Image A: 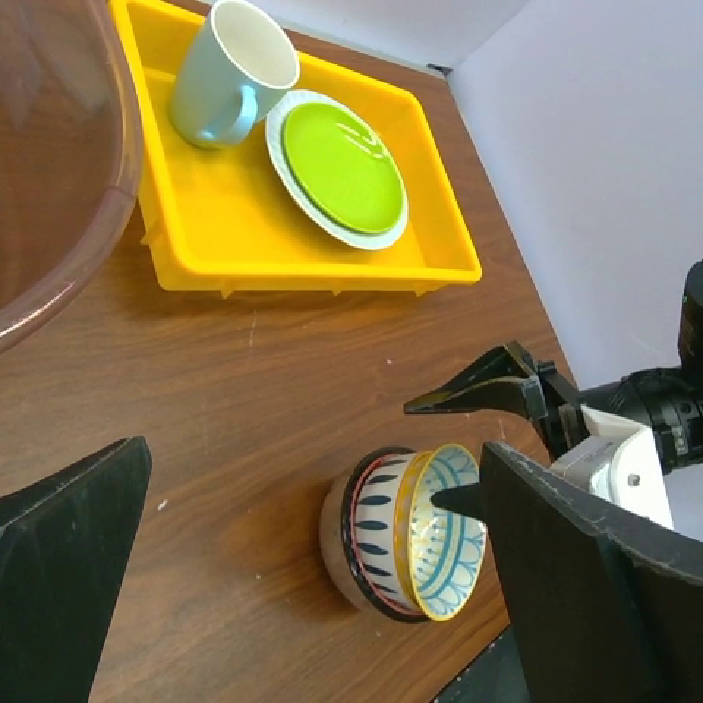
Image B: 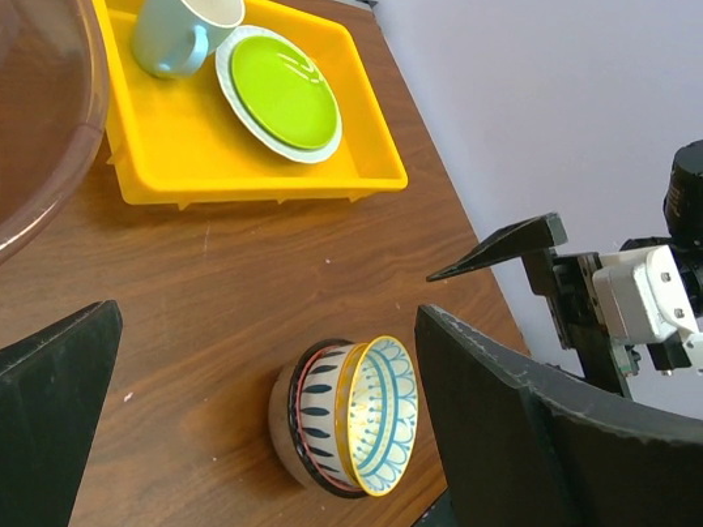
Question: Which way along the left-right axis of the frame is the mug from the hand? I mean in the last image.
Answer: left

